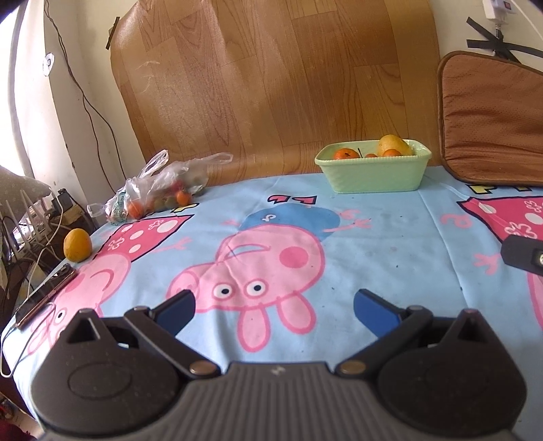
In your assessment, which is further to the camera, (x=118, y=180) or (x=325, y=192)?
(x=118, y=180)

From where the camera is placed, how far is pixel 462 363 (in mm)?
48

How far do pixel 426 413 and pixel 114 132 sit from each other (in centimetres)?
85.4

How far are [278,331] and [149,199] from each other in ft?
1.377

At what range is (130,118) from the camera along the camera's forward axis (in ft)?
1.865

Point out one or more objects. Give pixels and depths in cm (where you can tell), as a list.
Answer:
- wood-pattern sheet (271, 85): 43.9 cm
- phone (45, 295)
- pale green tub (373, 171): 31.5 cm
- yellow fruit (393, 145): 37.1 cm
- clear plastic bag (160, 189)
- brown seat cushion (492, 118)

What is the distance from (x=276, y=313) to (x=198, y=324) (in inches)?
2.62

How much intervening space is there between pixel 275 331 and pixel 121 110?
72.8 centimetres

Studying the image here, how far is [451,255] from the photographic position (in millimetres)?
188

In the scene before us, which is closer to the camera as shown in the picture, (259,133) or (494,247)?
(494,247)

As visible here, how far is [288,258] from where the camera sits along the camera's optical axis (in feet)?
0.815

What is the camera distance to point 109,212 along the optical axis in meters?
0.483

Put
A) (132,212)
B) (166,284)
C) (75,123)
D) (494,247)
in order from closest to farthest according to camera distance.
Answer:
(494,247) → (166,284) → (132,212) → (75,123)

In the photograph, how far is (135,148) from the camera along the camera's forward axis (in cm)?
62.5

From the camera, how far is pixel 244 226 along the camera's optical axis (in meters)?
0.328

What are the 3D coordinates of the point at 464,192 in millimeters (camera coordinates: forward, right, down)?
(275, 256, -55)

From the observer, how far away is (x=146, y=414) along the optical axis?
0.038 metres

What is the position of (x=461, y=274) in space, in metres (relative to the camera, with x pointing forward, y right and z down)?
(0.166, 0.151, 0.034)
